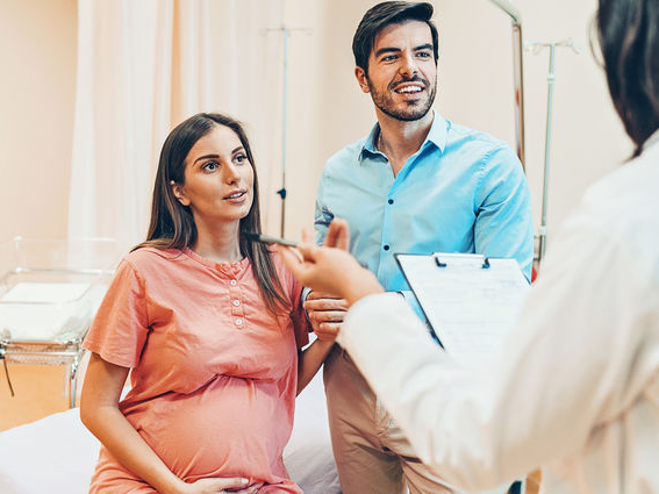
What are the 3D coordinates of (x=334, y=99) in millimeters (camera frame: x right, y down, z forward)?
(23, -768, 4157)

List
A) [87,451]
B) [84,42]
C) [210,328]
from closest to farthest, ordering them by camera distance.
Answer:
1. [210,328]
2. [87,451]
3. [84,42]

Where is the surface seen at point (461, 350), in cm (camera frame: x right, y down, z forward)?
(18, 14, 110)

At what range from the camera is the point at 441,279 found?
122cm

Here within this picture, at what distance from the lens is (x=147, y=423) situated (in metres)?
1.61

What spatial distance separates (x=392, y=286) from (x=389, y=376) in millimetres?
920

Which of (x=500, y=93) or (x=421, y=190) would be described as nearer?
(x=421, y=190)

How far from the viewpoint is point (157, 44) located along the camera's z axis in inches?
122

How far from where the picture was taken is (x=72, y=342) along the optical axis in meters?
2.14

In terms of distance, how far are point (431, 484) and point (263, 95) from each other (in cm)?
220

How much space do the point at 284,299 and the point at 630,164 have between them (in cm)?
110

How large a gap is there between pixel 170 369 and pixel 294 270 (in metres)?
0.65

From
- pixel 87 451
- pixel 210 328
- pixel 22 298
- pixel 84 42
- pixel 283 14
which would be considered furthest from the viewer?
pixel 283 14

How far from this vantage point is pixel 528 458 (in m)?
0.77

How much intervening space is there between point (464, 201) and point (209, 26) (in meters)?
1.84

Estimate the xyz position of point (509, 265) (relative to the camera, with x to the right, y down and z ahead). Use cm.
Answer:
(30, 3, 132)

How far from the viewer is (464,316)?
1165mm

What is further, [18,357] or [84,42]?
[84,42]

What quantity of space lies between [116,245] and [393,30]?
5.25 ft

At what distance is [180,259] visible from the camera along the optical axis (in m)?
1.67

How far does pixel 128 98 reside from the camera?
2977 millimetres

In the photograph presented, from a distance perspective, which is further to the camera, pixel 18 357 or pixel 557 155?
pixel 557 155

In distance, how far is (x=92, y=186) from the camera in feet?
10.1
